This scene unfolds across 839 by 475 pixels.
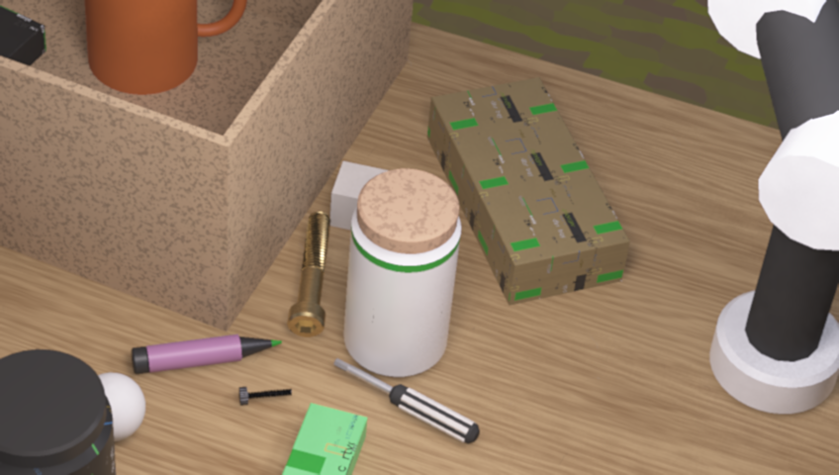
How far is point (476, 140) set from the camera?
1.476 m

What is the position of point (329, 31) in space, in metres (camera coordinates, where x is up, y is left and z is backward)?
(0.135, 0.058, -1.382)

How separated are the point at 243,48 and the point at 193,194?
0.291 meters

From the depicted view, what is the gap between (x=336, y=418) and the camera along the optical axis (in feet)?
4.344

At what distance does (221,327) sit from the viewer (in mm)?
1393

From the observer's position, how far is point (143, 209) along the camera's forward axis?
1343 mm

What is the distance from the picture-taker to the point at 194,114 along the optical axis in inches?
60.20

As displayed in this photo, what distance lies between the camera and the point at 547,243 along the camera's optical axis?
1412 millimetres

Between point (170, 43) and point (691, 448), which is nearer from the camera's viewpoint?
point (691, 448)

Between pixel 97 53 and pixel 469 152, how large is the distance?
28.4 cm

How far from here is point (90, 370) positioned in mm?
1220

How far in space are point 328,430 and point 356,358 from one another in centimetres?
7.3

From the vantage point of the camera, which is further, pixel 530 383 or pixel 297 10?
pixel 297 10

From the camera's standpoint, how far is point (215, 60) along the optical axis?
1.570m

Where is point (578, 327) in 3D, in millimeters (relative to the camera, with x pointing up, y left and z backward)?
(-60, -106, -1419)

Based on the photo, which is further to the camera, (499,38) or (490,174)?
(499,38)

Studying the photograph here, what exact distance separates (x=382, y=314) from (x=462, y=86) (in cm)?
29.8
